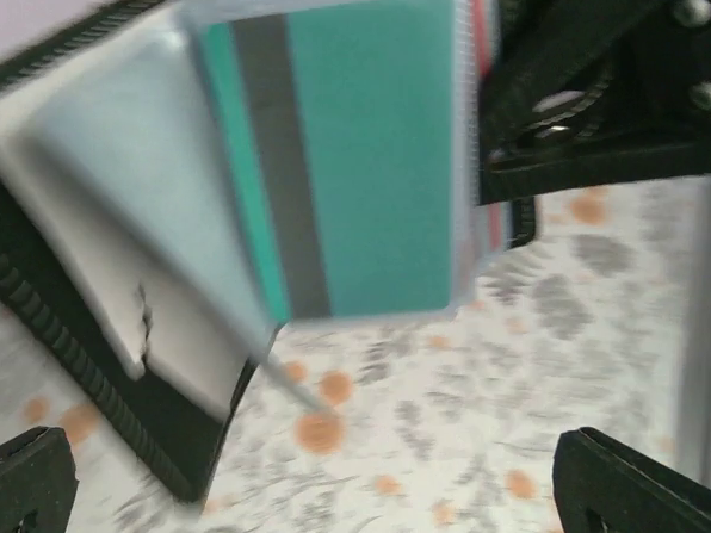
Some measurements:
distance from camera to point (323, 313)?
Answer:
152 millimetres
Out of point (493, 526) and point (476, 266), which one is the farther away?
Answer:
point (493, 526)
Could you estimate how far point (47, 110) is from the camera?
Answer:
98 millimetres
is point (290, 31) closer than 200 millimetres to the camera
Answer:
yes
Estimate how far from the lens point (445, 54) is.
Answer:
115 millimetres
